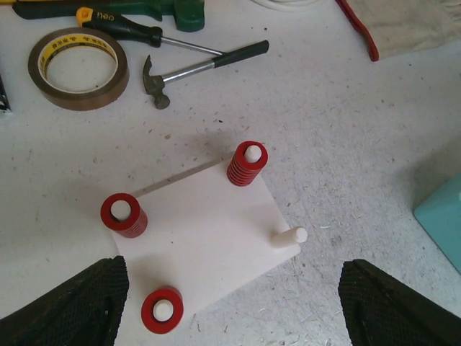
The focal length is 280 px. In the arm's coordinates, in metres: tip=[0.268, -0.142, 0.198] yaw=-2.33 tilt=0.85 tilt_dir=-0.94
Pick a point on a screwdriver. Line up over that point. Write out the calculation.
Screwdriver: at (114, 24)
Where the gripper would land: (200, 285)
Gap right in the image ≈ -0.115 m
Gap up in the image ≈ 0.280 m
Image right, in the arm's axes = (cos(yaw), sin(yaw)) = (cos(-2.33), sin(-2.33)) = (-0.688, -0.725)
Image up, in the arm's axes = (-sin(yaw), cos(yaw)) = (0.725, -0.688)
Move = gap right · image right + gap up · image up = -0.115 · (-0.688, -0.725) + 0.280 · (0.725, -0.688) = (0.282, -0.109) m
Goal = tip + move = (0.268, -0.142) + (0.282, -0.109) = (0.550, -0.251) m
Length of the move = √(0.282² + (-0.109)²) = 0.302 m
Lined up to begin with (within 0.02 m)? 0.302 ≥ 0.02, so no
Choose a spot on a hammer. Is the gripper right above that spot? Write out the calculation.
Hammer: at (154, 83)
Where the gripper would land: (200, 285)
Gap right in the image ≈ -0.062 m
Gap up in the image ≈ 0.212 m
Image right, in the arm's axes = (cos(yaw), sin(yaw)) = (cos(-2.33), sin(-2.33)) = (-0.688, -0.725)
Image up, in the arm's axes = (-sin(yaw), cos(yaw)) = (0.725, -0.688)
Move = gap right · image right + gap up · image up = -0.062 · (-0.688, -0.725) + 0.212 · (0.725, -0.688) = (0.196, -0.101) m
Goal = tip + move = (0.268, -0.142) + (0.196, -0.101) = (0.464, -0.243) m
Length of the move = √(0.196² + (-0.101)²) = 0.220 m
Lined up (within 0.02 m)? 0.220 ≥ 0.02, so no
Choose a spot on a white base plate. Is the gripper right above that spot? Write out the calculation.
White base plate: at (204, 245)
Where the gripper would land: (200, 285)
Gap right in the image ≈ 0.002 m
Gap up in the image ≈ 0.036 m
Image right, in the arm's axes = (cos(yaw), sin(yaw)) = (cos(-2.33), sin(-2.33)) = (-0.688, -0.725)
Image up, in the arm's axes = (-sin(yaw), cos(yaw)) = (0.725, -0.688)
Move = gap right · image right + gap up · image up = 0.002 · (-0.688, -0.725) + 0.036 · (0.725, -0.688) = (0.025, -0.026) m
Goal = tip + move = (0.268, -0.142) + (0.025, -0.026) = (0.293, -0.168) m
Length of the move = √(0.025² + (-0.026)²) = 0.036 m
Lined up (within 0.02 m)? 0.036 ≥ 0.02, so no
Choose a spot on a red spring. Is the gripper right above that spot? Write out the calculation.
Red spring: at (242, 172)
Where the gripper would land: (200, 285)
Gap right in the image ≈ 0.031 m
Gap up in the image ≈ 0.097 m
Image right, in the arm's axes = (cos(yaw), sin(yaw)) = (cos(-2.33), sin(-2.33)) = (-0.688, -0.725)
Image up, in the arm's axes = (-sin(yaw), cos(yaw)) = (0.725, -0.688)
Move = gap right · image right + gap up · image up = 0.031 · (-0.688, -0.725) + 0.097 · (0.725, -0.688) = (0.049, -0.089) m
Goal = tip + move = (0.268, -0.142) + (0.049, -0.089) = (0.317, -0.231) m
Length of the move = √(0.049² + (-0.089)²) = 0.102 m
Lined up (within 0.02 m)? 0.102 ≥ 0.02, so no
